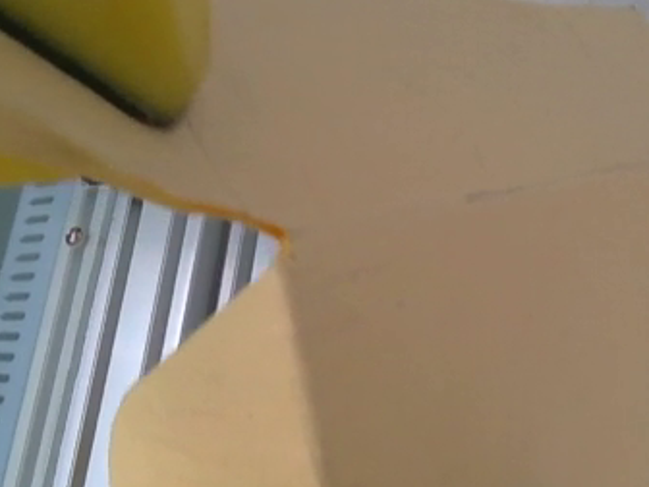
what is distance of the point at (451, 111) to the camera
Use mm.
89
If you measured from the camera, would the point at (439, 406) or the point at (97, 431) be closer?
point at (439, 406)
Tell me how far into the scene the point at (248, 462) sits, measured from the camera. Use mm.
68
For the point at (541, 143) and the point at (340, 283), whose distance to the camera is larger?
point at (541, 143)
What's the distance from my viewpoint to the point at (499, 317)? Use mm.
81
